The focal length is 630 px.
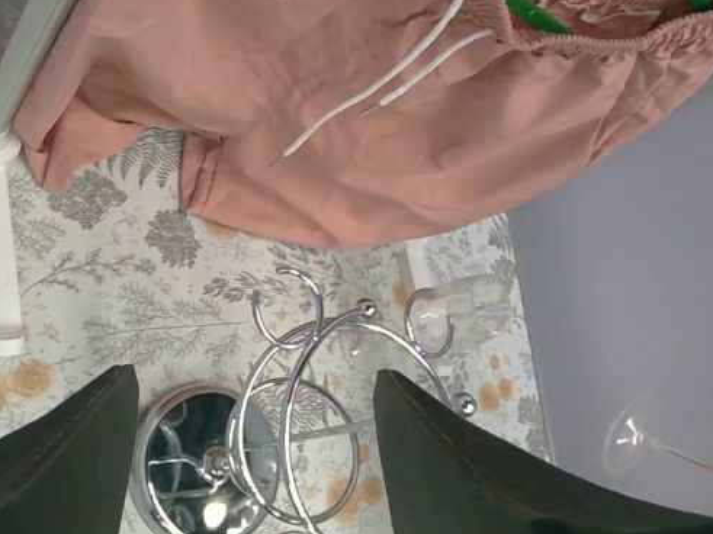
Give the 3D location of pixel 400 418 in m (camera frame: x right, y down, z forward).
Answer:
(0.008, 0.030, 0.124)

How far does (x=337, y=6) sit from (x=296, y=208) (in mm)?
258

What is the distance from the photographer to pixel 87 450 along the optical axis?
0.327ft

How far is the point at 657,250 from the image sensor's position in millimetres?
907

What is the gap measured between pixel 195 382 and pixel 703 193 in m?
0.70

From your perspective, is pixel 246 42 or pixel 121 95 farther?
pixel 121 95

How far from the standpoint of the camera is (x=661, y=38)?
0.45 m

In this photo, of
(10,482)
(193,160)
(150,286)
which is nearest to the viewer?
(10,482)

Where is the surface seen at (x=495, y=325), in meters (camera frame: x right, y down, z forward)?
(0.127, 0.056, 0.604)

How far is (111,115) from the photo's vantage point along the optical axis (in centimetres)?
54.3

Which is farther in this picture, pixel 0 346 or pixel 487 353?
pixel 487 353

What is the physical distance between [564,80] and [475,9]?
10.7cm

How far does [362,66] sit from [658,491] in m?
0.71

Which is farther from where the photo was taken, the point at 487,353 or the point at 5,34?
the point at 487,353

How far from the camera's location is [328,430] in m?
0.64

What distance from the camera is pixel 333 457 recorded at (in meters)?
0.65

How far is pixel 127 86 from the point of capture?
49.0 centimetres

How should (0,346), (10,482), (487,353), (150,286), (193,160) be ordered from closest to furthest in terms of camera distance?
(10,482), (0,346), (150,286), (193,160), (487,353)

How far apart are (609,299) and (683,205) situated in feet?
0.51

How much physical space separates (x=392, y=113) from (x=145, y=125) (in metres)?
0.26

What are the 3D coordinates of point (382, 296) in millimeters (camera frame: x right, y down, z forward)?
(28, 37, 769)

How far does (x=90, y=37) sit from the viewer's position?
1.206 feet

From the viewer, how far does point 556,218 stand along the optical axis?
1024mm
